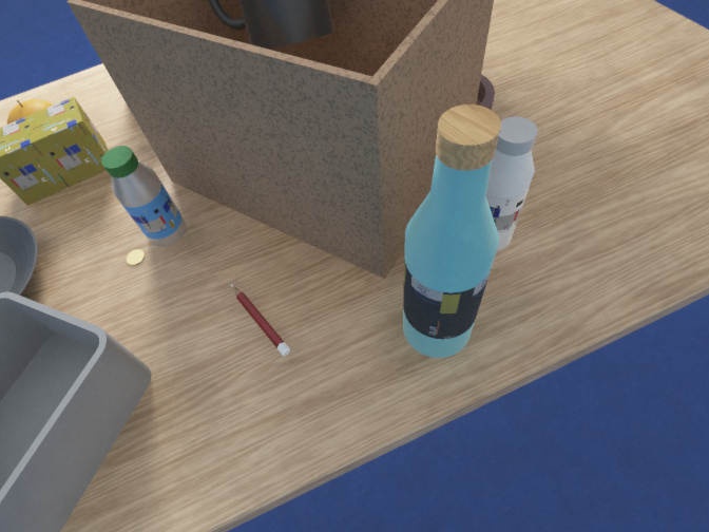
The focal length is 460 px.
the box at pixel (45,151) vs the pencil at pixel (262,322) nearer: the pencil
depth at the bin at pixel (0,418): 15.9 in
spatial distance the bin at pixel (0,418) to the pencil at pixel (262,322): 10.1 in
